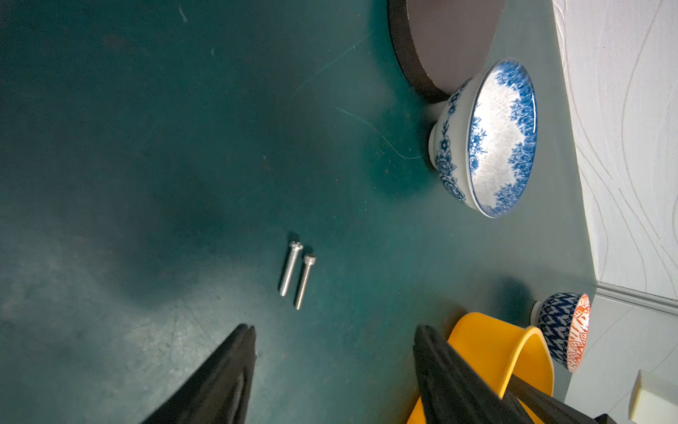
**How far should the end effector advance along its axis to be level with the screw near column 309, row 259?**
6.3 centimetres.

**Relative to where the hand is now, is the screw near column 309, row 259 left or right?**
Left.

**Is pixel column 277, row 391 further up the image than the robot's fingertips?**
No.

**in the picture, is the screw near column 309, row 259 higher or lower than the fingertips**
Higher.

